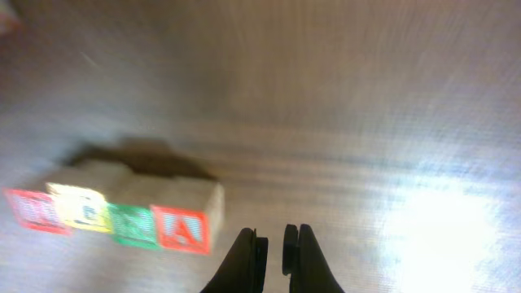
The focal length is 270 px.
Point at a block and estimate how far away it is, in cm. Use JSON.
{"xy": [187, 207], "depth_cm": 13.9}
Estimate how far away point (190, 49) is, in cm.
13.0
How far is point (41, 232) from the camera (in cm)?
20.6
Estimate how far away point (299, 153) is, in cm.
14.6
